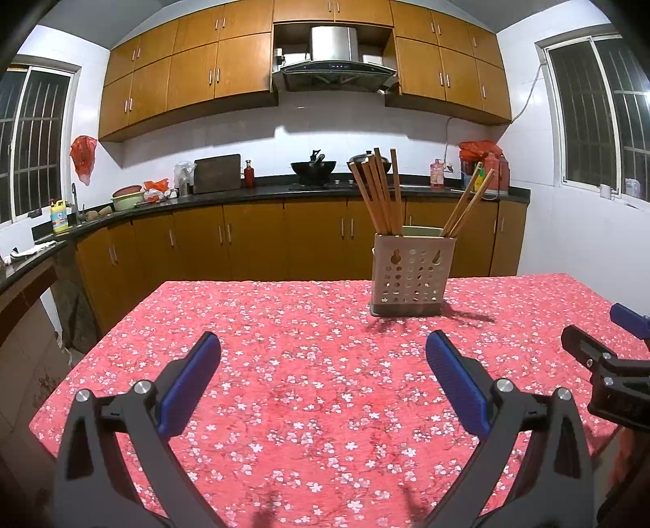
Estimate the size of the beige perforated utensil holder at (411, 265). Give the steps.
Actual size ~ 15.5 cm
Opposite edges: (410, 316), (415, 226)
Apparent size = sqrt((415 - 410)**2 + (316 - 226)**2) = 90 px
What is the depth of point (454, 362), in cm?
8.4
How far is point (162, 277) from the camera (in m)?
1.53
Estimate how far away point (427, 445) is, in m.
0.18
